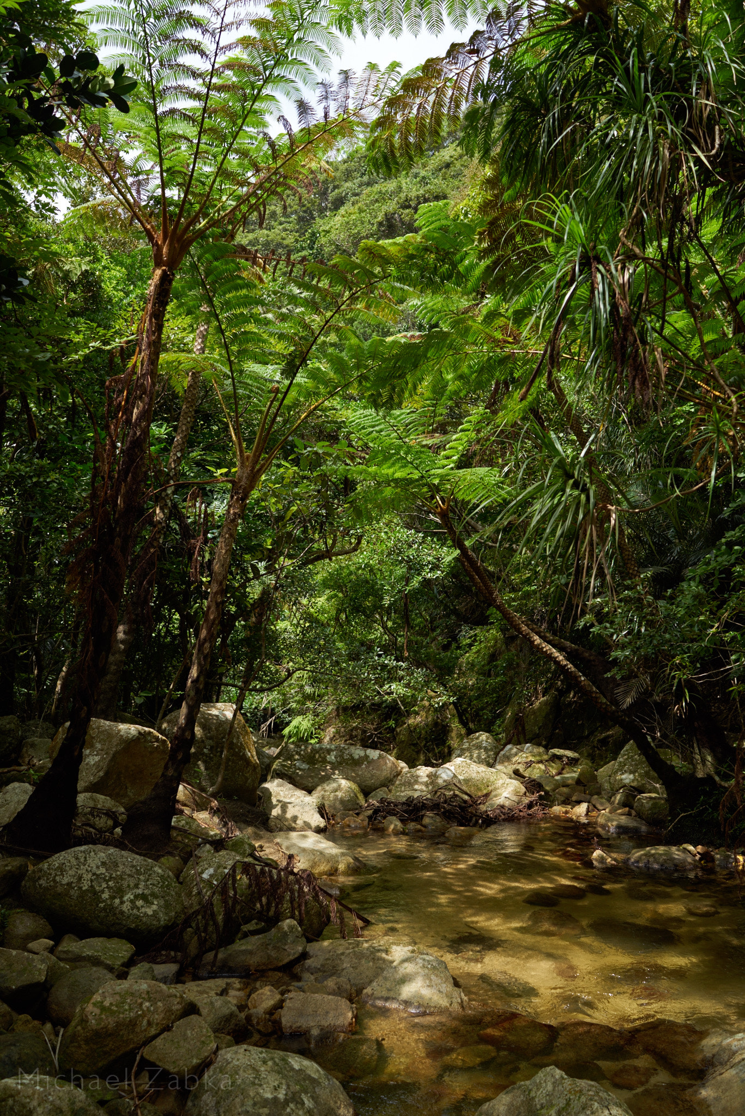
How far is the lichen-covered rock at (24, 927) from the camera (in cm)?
324.0
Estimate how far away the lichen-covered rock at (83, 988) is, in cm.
271.9
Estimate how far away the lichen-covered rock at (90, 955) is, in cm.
316.6
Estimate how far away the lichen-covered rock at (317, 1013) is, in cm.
298.2
